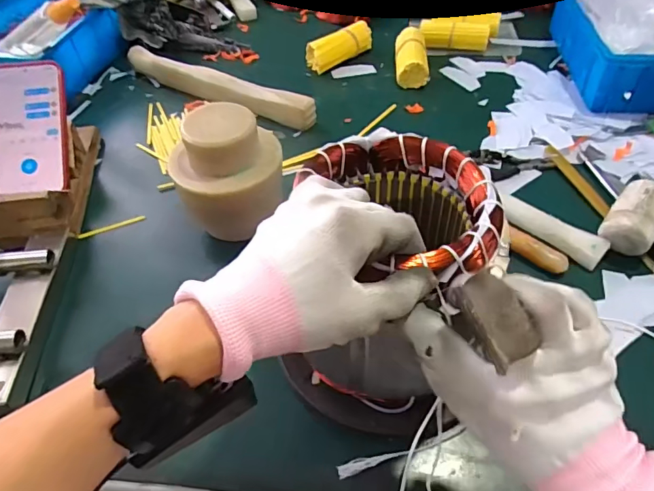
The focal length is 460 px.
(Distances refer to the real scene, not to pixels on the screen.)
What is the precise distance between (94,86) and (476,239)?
0.69 metres

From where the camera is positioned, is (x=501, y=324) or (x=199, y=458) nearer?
(x=501, y=324)

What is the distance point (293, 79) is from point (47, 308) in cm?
48.5

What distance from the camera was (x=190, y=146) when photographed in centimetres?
43.6

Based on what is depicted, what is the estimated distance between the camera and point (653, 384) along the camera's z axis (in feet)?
1.25

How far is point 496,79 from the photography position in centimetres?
69.7

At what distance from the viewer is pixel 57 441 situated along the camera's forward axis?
0.19 m

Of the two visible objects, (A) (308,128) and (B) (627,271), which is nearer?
(B) (627,271)

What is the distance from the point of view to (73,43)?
68.6 cm

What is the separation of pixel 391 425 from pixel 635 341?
9.05 inches

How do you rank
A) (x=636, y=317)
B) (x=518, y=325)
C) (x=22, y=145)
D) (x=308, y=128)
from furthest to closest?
(x=308, y=128)
(x=22, y=145)
(x=636, y=317)
(x=518, y=325)

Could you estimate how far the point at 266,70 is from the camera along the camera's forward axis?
754 millimetres

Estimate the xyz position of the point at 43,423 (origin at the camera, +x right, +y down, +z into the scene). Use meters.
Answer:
(-0.116, 0.073, 0.191)

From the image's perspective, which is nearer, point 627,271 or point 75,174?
point 627,271

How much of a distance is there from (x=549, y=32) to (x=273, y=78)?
46.5 cm

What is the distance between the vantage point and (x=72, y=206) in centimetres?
51.4

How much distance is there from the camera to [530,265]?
1.549 ft

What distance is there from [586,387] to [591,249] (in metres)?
0.28

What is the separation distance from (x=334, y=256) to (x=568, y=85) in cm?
61.9

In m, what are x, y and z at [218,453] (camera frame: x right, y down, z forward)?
(-0.084, 0.162, 0.361)

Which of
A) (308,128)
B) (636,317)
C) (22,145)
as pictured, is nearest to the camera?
(636,317)

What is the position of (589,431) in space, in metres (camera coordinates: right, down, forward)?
(0.128, 0.090, 0.225)

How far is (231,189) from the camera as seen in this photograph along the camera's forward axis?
1.478 ft
